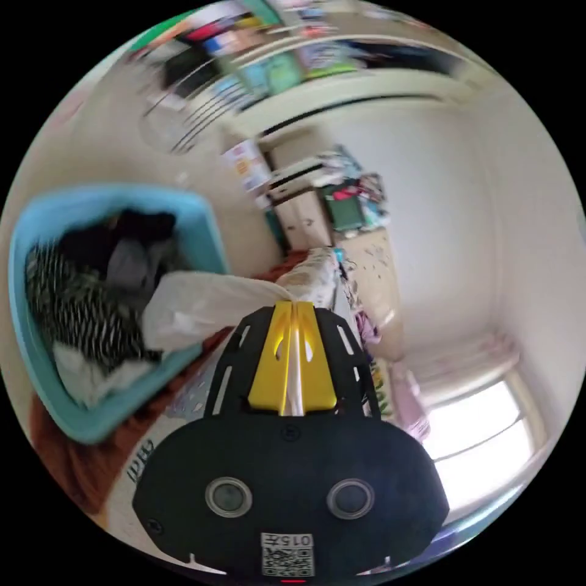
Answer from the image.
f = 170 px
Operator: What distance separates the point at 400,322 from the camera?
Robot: 2.265 m or so.
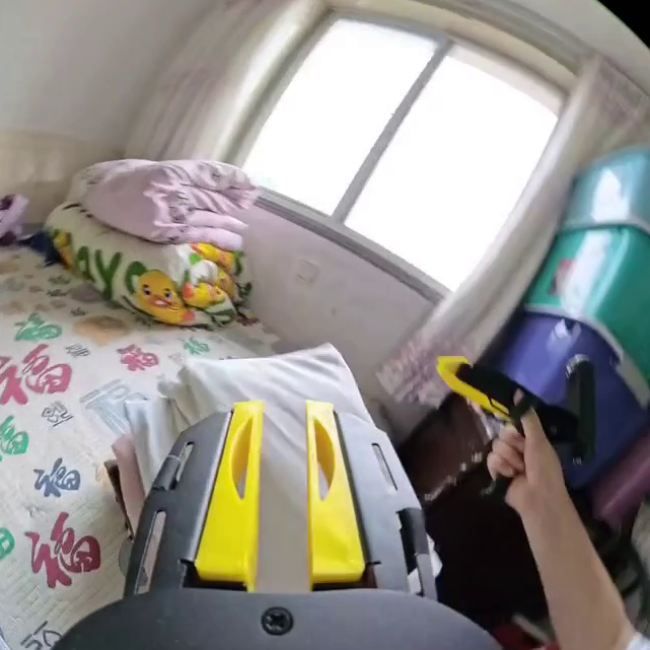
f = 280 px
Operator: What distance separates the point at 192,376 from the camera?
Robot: 0.366 m or so.
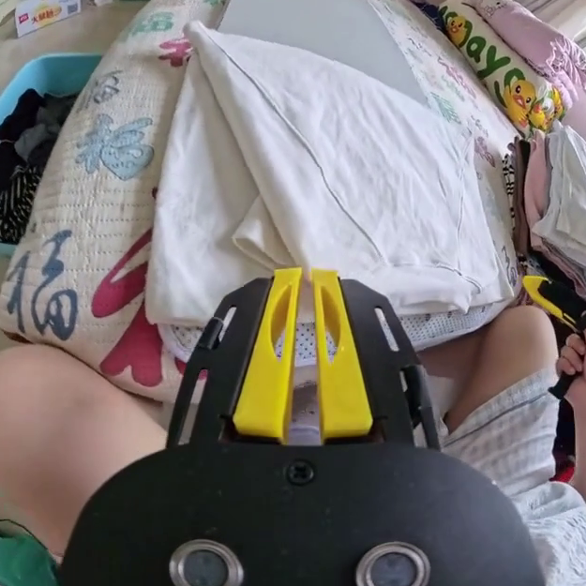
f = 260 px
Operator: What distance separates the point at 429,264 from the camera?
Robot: 0.291 m or so.
